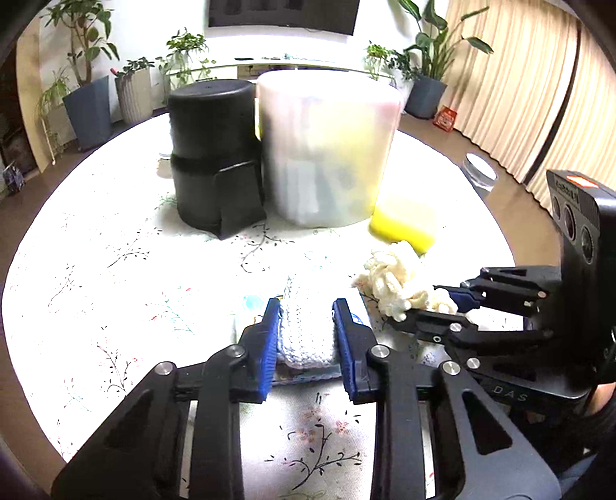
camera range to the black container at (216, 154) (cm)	15.1
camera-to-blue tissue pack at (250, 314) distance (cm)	12.4
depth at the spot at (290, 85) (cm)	12.6
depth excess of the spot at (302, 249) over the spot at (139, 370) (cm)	8.4
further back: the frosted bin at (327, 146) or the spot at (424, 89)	spot at (424, 89)
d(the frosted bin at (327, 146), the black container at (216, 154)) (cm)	7.8
